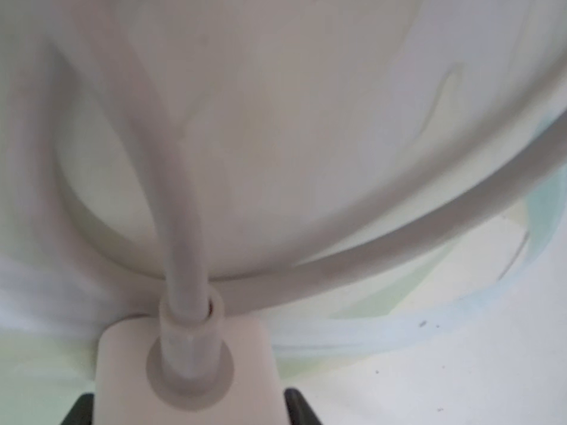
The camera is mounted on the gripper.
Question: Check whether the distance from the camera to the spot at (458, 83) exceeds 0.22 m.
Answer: no

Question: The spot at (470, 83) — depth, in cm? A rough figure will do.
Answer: roughly 9 cm

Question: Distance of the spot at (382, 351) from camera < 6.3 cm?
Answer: no

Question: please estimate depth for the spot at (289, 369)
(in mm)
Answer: roughly 130 mm

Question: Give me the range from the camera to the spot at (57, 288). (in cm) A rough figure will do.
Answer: roughly 7 cm

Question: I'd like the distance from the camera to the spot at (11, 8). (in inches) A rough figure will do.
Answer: roughly 2 in

